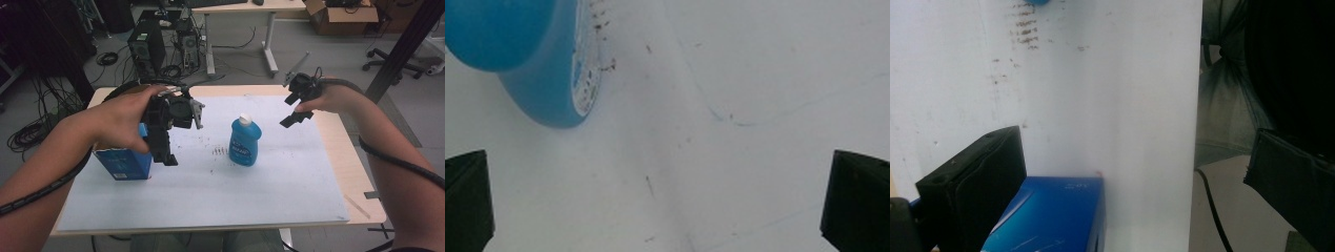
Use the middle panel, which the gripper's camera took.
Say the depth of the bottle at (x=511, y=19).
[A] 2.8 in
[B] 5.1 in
B
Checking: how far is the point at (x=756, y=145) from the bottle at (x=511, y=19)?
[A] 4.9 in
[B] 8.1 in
B
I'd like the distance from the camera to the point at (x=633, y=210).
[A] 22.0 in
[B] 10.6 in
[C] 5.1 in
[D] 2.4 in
B
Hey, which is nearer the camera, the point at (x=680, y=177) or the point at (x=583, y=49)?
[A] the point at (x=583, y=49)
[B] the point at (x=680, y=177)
A
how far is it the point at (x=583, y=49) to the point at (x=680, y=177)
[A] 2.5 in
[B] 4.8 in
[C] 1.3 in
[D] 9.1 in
B
